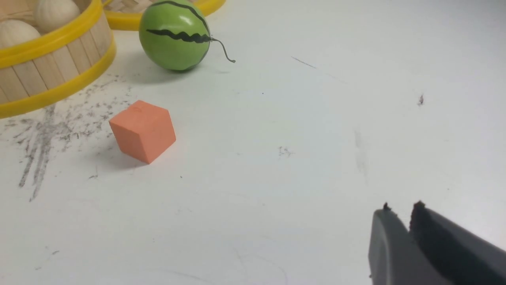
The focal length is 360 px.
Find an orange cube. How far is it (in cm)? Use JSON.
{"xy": [141, 125], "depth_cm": 29.6}
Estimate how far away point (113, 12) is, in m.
0.502
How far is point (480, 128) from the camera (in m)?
0.321
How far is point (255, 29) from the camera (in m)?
0.489
